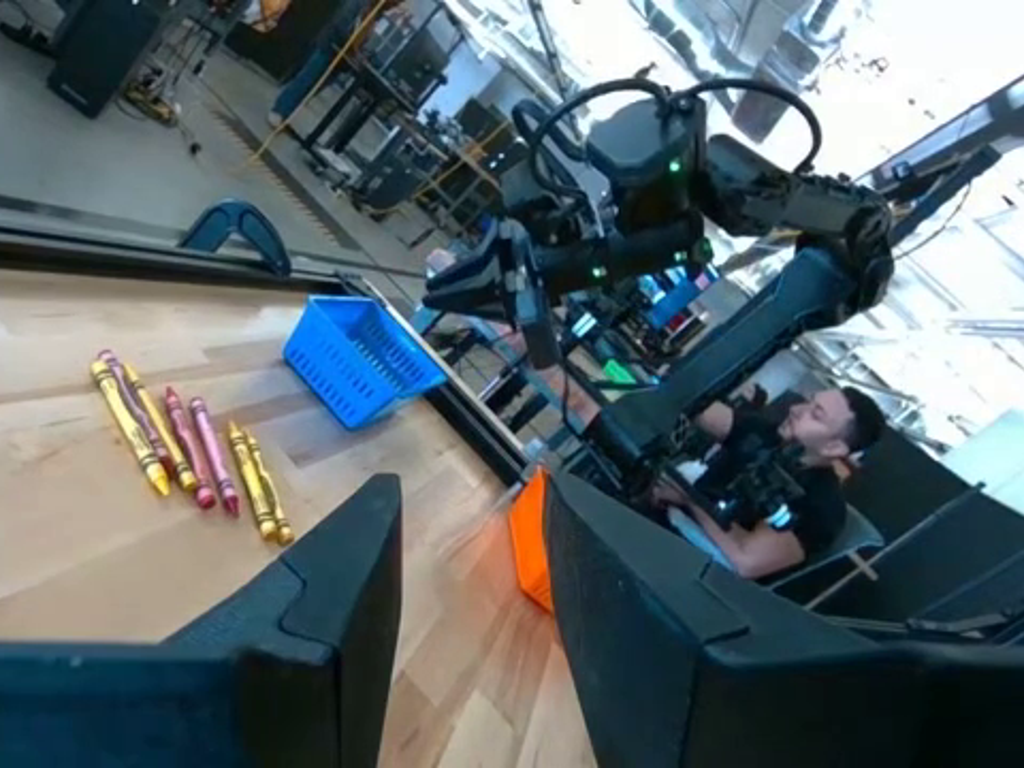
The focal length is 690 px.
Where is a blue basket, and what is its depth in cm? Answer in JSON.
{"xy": [355, 355], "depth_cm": 54.7}
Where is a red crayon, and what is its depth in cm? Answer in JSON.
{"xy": [188, 440], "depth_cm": 39.0}
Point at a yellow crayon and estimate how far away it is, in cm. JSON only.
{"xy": [150, 466], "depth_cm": 35.2}
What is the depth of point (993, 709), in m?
0.036
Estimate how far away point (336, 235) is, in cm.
451.8
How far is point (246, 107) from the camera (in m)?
4.829
